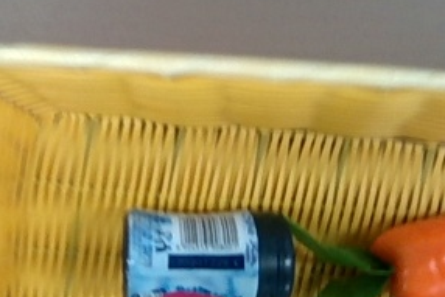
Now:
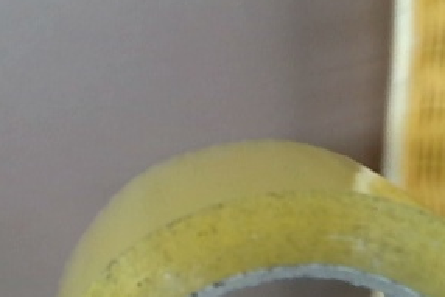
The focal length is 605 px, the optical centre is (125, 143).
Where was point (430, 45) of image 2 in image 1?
[25, 250]
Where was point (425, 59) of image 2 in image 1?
[20, 263]
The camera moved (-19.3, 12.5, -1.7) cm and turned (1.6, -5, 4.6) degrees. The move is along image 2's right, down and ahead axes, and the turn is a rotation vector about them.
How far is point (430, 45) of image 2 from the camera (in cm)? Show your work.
Match in image 1: (25, 250)
Lens distortion: small
Corrected for the turn = (25, 250) rotated by (-1.6, 5, -4.6) degrees = (88, 272)
Disparity in x = 88 - 430 = -342 px
Pixels from centre = 88 - 125 = -37 px
Depth = (focal length * move right - pixels from centre * move ahead) / disparity = (605 * (-19.3) - (-37) * (-1.7)) / (-342) = (-11676.5 - 62.9) / (-342) = -11739.4 / (-342) = 34.3 cm
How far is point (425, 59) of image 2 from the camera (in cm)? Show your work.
Match in image 1: (20, 263)
Lens distortion: small
Corrected for the turn = (20, 263) rotated by (-1.6, 5, -4.6) degrees = (84, 285)
Disparity in x = 84 - 425 = -341 px
Pixels from centre = 84 - 125 = -41 px
Depth = (focal length * move right - pixels from centre * move ahead) / disparity = (605 * (-19.3) - (-41) * (-1.7)) / (-341) = (-11676.5 - 69.7) / (-341) = -11746.2 / (-341) = 34.4 cm
